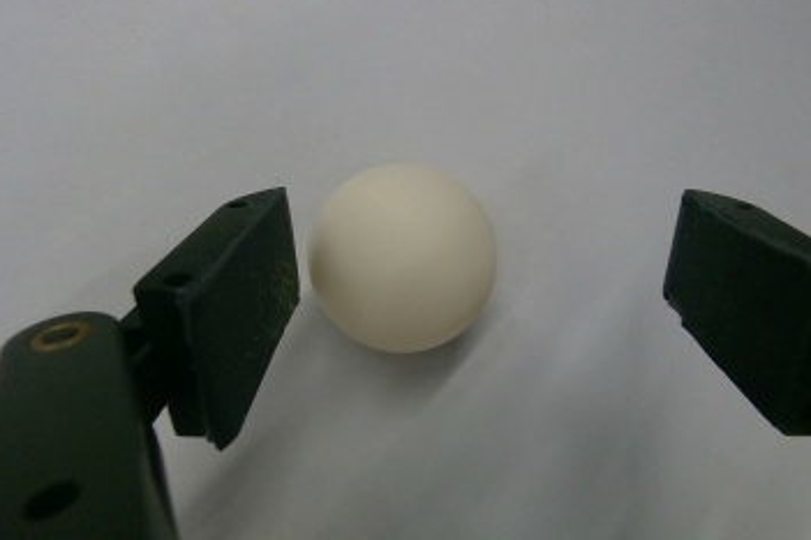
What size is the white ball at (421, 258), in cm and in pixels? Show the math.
Actual span ≈ 3.7 cm
Edge pixels: (308, 258), (495, 258)
Span in pixels = 495 - 308 = 187 px
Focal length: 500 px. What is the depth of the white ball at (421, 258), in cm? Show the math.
Depth = focal length × actual span / span in pixels = 500 × 3.7 / 187 = 9.9 cm
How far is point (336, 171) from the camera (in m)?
0.135
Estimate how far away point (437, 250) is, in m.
0.093
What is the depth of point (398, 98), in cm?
14.8
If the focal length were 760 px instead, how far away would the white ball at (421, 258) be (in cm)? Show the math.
Depth = focal length × actual span / span in pixels = 760 × 3.7 / 187 = 15.0 cm
